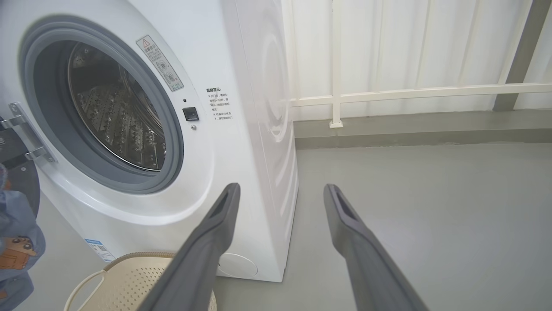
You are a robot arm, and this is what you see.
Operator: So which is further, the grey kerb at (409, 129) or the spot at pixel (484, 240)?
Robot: grey kerb at (409, 129)
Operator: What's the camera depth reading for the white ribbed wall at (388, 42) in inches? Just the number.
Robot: 40.2
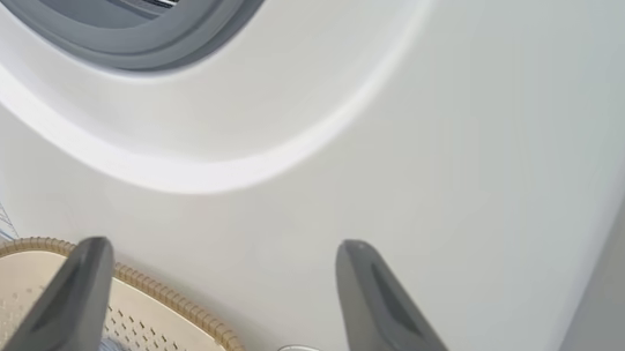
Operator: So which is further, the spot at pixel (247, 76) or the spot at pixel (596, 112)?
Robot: spot at pixel (247, 76)
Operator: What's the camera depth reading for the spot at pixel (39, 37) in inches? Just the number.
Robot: 15.5
